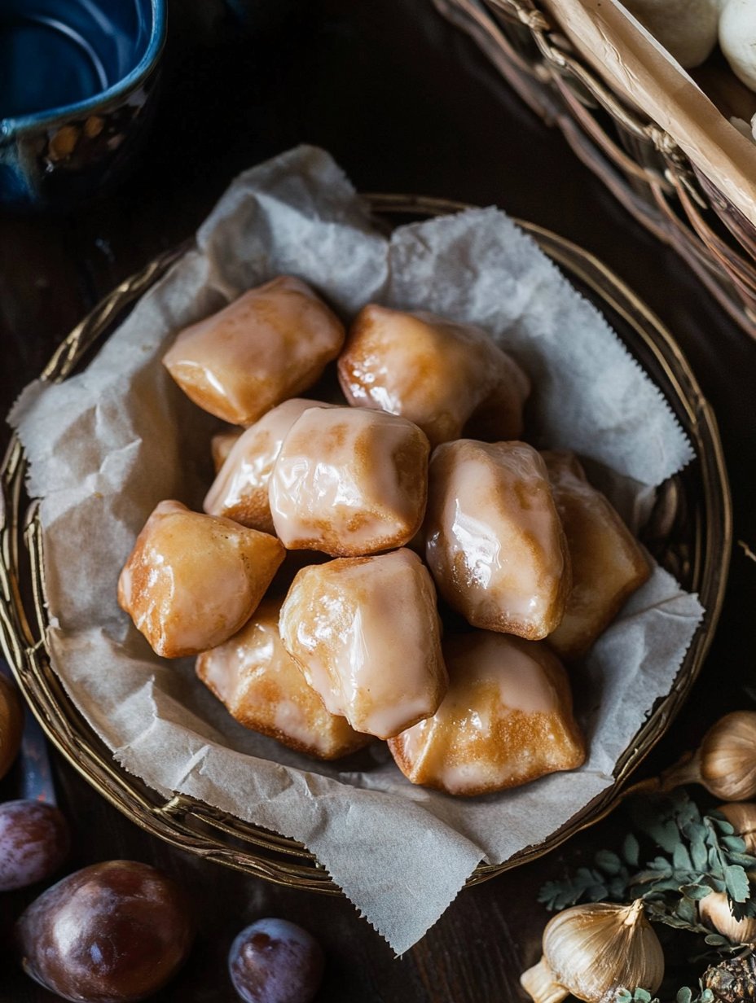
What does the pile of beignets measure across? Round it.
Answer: 19 cm
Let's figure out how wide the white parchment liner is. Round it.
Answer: 28 cm
